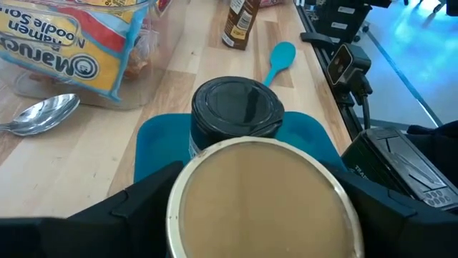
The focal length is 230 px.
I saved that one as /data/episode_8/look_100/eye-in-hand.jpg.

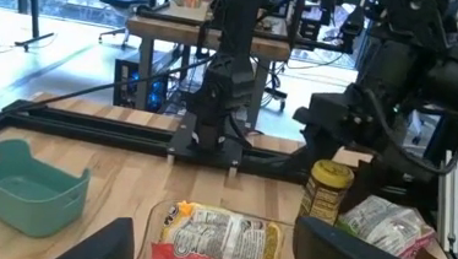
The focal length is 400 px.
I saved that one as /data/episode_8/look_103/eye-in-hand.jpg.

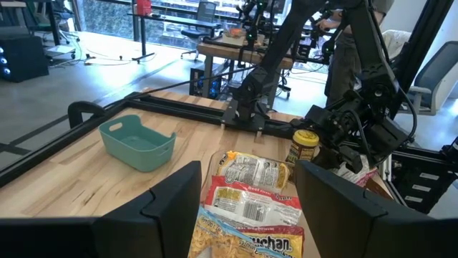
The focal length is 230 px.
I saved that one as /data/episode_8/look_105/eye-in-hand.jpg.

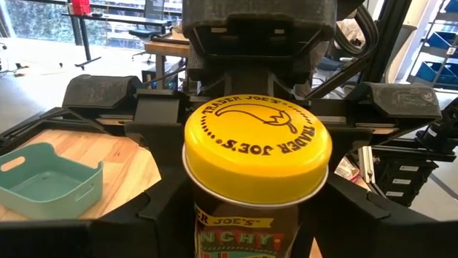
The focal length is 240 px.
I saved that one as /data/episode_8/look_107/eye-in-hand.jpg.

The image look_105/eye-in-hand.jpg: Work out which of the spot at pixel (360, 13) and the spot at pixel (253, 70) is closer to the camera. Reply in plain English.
Between the spot at pixel (253, 70) and the spot at pixel (360, 13), the nearer to the camera turns out to be the spot at pixel (360, 13).

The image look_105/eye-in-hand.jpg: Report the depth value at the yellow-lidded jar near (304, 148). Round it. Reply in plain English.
Seen from the camera, the yellow-lidded jar near (304, 148) lies at a depth of 49 centimeters.

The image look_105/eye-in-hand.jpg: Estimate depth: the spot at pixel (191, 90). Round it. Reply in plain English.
The spot at pixel (191, 90) sits 267 centimeters from the camera.

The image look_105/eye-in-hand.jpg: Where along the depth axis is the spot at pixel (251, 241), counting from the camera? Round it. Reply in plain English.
The photo places the spot at pixel (251, 241) at a depth of 23 centimeters.

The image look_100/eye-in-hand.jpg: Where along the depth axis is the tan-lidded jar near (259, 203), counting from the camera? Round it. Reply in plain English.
From where the picture was taken, the tan-lidded jar near (259, 203) is about 7 centimeters away.

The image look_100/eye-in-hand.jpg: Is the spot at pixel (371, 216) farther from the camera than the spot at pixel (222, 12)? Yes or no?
No

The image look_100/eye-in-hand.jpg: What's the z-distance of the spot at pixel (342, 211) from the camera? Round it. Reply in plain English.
From the lens, the spot at pixel (342, 211) is about 7 centimeters away.

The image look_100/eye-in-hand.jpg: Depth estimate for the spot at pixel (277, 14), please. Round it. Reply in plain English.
From where the picture was taken, the spot at pixel (277, 14) is about 49 centimeters away.

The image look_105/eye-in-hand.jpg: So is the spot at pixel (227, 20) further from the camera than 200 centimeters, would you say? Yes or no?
Yes

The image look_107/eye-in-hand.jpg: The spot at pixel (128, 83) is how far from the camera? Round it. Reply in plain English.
Measured from the camera, the spot at pixel (128, 83) is 12 centimeters away.

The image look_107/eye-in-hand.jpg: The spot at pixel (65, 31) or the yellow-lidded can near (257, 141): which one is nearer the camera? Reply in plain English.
Between the spot at pixel (65, 31) and the yellow-lidded can near (257, 141), the one that comes first in depth is the yellow-lidded can near (257, 141).

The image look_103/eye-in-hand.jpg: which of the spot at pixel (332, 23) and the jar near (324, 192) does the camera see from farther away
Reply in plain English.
Between the spot at pixel (332, 23) and the jar near (324, 192), the greater distance from the camera belongs to the spot at pixel (332, 23).

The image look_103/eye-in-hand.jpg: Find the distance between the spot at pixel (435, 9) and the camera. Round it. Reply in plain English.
The spot at pixel (435, 9) sits 44 centimeters from the camera.

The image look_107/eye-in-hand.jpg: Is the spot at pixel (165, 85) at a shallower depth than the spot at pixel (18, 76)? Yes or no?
Yes

